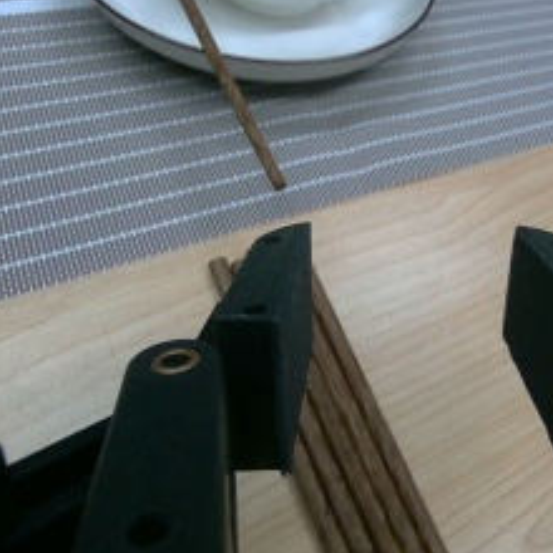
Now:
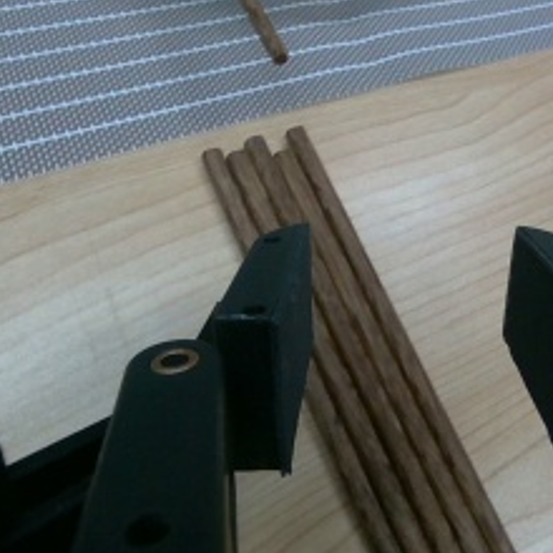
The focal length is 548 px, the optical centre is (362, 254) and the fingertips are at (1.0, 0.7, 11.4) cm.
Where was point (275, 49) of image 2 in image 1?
[269, 164]
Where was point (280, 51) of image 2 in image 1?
[274, 166]
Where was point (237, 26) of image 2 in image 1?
[241, 138]
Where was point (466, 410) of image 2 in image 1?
[441, 499]
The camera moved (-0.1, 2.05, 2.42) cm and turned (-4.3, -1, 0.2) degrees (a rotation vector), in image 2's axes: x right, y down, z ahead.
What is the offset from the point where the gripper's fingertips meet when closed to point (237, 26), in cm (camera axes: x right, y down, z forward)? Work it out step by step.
Match in image 1: (241, 138)
Lens distortion: small
Corrected for the turn = (241, 138) rotated by (4.3, 1, -0.2) degrees = (248, 95)
Disparity in y = 95 - 26 = 69 px
Pixels from centre = 95 - 254 = -159 px
Depth = (focal length · move down - pixels from centre · move ahead) / disparity = (548 · 2.05 - (-159) · 2.42) / 69 = (1123.4 - (-384.78)) / 69 = 1508.18 / 69 = 21.9 cm
Right of the camera = (x - centre x) · depth / focal length = (237 - 362) · 21.9 / 548 = -5.0 cm
Down from the camera = (y - centre y) · depth / focal length = (26 - 254) · 21.9 / 548 = -9.1 cm
From the fingertips = (right, down, depth) - fingertips = (-5.0, -9.1, 21.9) - (1.0, 0.7, 11.4) = (-6.0, -9.8, 10.5) cm
Would the fingertips close on that exact spot? no
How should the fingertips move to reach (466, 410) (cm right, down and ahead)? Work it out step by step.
Match in image 1: (441, 499)
Lens distortion: small
Corrected for the turn = (441, 499) rotated by (4.3, 1, -0.2) degrees = (449, 451)
Disparity in y = 451 - 410 = 41 px
Pixels from centre = 451 - 254 = 197 px
Depth = (focal length · move down - pixels from centre · move ahead) / disparity = (548 · 2.05 - 197 · 2.42) / 41 = (1123.4 - 476.74) / 41 = 646.66 / 41 = 15.8 cm
Right of the camera = (x - centre x) · depth / focal length = (466 - 362) · 15.8 / 548 = 3.0 cm
Down from the camera = (y - centre y) · depth / focal length = (410 - 254) · 15.8 / 548 = 4.5 cm
From the fingertips = (right, down, depth) - fingertips = (3.0, 4.5, 15.8) - (1.0, 0.7, 11.4) = (2.0, 3.8, 4.4) cm
Would the fingertips close on that exact spot? no
